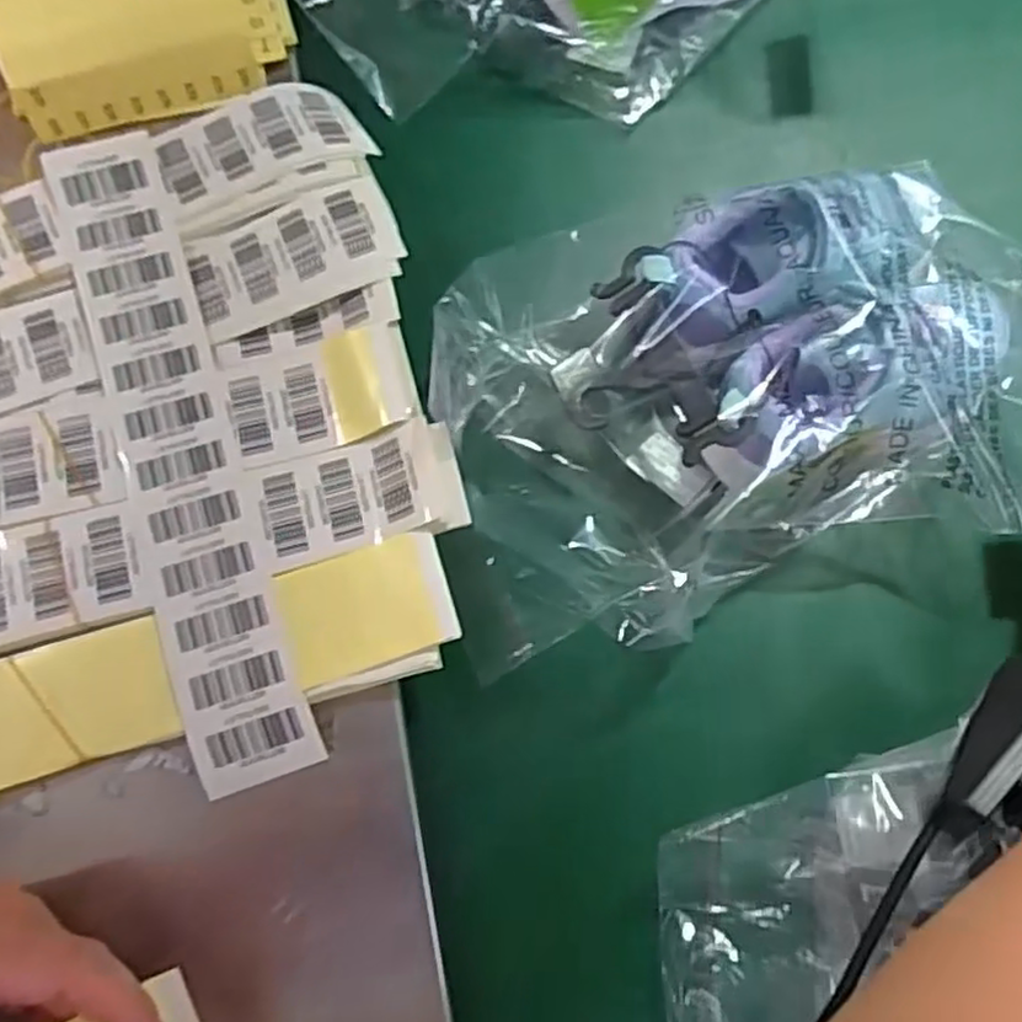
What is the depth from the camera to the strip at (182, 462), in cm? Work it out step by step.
Opposite edges: (89, 142), (266, 782)
True span across the line of sight: about 30.1 cm
Span in the image = sqrt((266 - 89)^2 + (782 - 142)^2) = 664 px
Focal length: about 820 px
Depth = focal length * true span / span in the image = 820 * 30.1 / 664 = 37.2 cm
